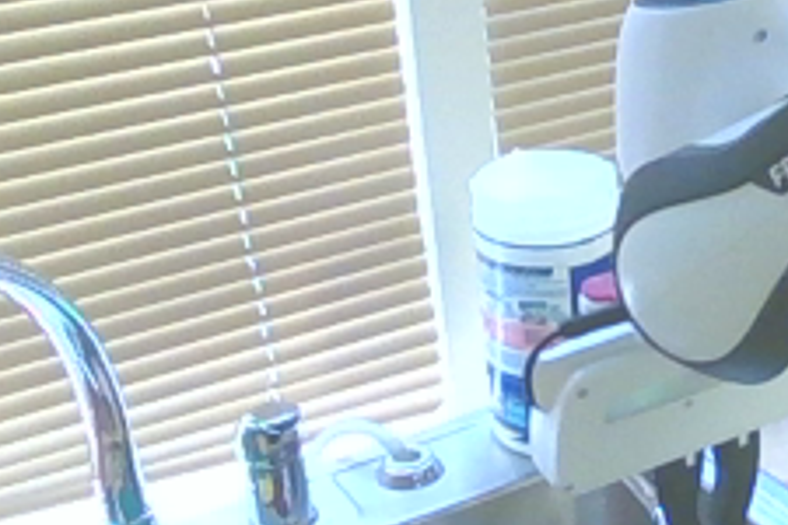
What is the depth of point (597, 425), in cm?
70.3
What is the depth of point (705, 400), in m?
0.731
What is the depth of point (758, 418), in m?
0.755
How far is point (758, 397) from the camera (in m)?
0.748
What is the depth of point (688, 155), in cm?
54.3
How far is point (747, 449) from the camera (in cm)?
77.1
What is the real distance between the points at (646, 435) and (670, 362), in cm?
4.3
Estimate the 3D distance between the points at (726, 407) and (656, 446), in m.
0.044
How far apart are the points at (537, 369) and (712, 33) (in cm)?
19.0
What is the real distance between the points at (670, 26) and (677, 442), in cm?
23.1
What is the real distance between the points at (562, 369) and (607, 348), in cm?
2.6
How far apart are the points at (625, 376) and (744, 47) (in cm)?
18.1
